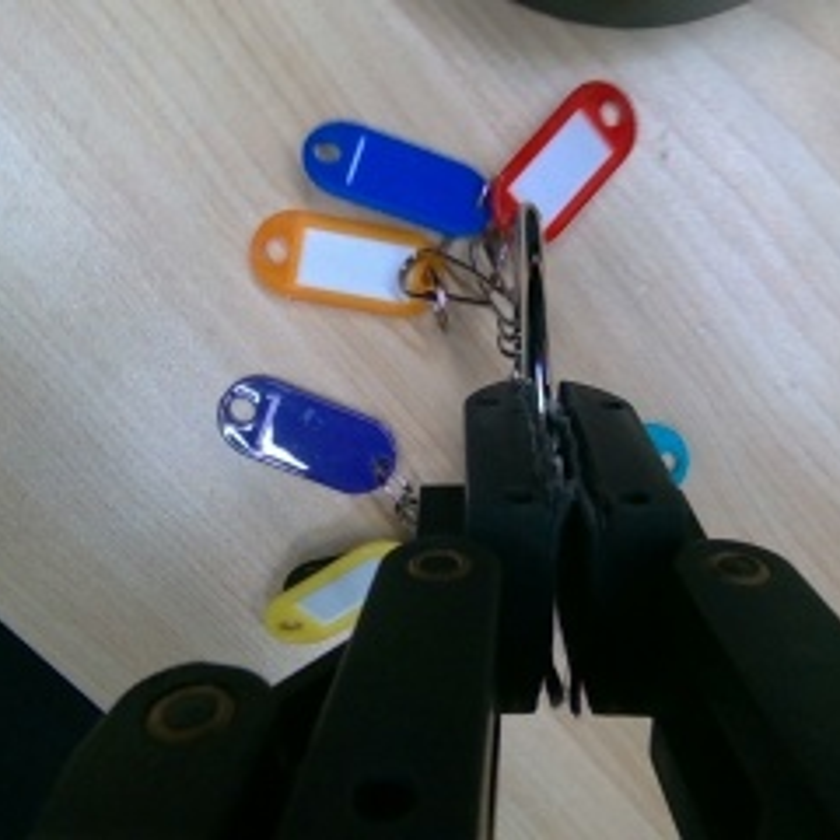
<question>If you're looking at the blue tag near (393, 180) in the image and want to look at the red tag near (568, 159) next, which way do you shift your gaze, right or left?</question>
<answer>Right.</answer>
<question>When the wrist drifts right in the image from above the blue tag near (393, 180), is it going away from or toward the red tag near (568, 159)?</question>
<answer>Toward.</answer>
